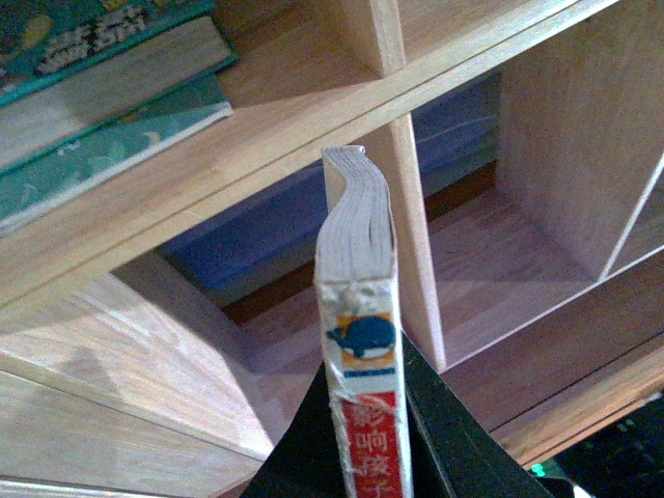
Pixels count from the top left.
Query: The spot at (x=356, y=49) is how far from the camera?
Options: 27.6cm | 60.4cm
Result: 27.6cm
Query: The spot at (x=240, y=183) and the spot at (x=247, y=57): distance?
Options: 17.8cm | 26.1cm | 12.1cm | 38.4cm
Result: 12.1cm
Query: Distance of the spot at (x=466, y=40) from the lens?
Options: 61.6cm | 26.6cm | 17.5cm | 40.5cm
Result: 26.6cm
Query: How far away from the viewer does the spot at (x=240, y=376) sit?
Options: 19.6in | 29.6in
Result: 29.6in
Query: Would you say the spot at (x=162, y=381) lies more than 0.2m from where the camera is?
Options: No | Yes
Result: Yes
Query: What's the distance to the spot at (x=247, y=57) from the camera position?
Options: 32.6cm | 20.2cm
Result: 32.6cm
